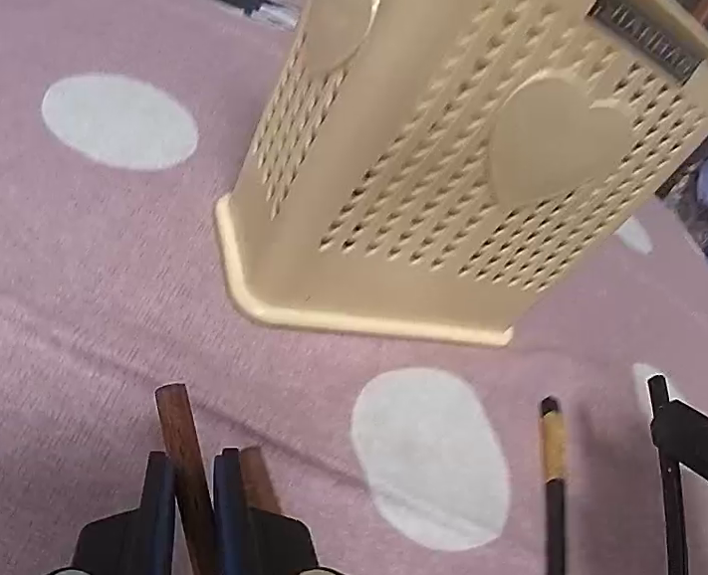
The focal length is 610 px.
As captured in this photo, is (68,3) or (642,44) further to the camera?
(68,3)

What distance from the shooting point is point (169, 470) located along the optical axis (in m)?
0.109

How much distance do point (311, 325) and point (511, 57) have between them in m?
0.113

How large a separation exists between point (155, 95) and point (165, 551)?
0.764ft

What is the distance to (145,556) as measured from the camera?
3.14 inches

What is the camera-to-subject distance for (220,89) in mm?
295

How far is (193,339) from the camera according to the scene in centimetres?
18.5

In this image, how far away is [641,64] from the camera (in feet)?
0.504

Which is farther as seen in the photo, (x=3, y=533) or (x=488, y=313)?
(x=488, y=313)

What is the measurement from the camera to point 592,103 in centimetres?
16.2

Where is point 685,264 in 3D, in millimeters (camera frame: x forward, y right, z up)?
(489, 301, 23)

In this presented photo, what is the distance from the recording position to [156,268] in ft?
0.646

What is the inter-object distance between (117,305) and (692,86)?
19.6 cm

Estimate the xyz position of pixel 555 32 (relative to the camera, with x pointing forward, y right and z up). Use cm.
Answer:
(13.9, 5.4, 6.3)

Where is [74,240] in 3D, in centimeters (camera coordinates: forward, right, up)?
(18.7, -9.2, 1.6)

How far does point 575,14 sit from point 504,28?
0.067 feet

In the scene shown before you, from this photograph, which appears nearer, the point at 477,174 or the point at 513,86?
the point at 513,86

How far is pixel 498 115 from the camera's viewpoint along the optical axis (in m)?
0.158

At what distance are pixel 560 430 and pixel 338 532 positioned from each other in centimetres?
11.7

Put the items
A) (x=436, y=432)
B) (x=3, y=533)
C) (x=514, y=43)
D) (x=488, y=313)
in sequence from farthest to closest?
1. (x=488, y=313)
2. (x=436, y=432)
3. (x=514, y=43)
4. (x=3, y=533)

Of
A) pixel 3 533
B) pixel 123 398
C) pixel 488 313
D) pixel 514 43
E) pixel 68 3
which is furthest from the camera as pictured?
pixel 68 3

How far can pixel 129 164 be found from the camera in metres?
0.225

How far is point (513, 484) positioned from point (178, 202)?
0.165 m
